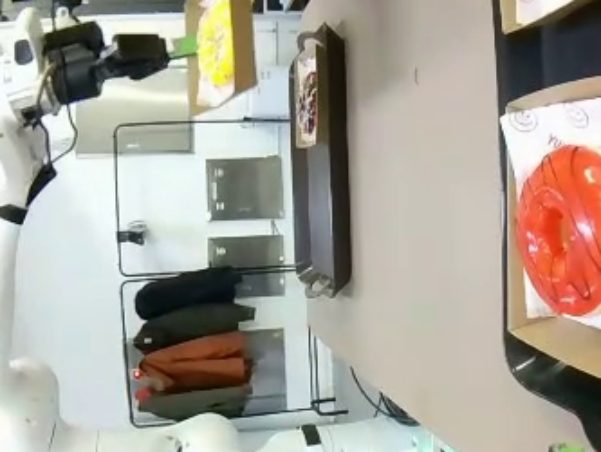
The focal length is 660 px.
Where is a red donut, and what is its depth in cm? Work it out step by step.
Location: (580, 226)
Edges: (582, 147), (582, 315)
Apparent size = 315 - 147 = 168 px
Physical size ≈ 8.7 cm
Distance from the camera = focal length · physical size / apparent size = 660 · 8.7 / 168 = 34.2 cm
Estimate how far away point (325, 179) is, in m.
0.935
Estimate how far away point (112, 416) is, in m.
3.945
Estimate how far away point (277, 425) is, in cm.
430.6
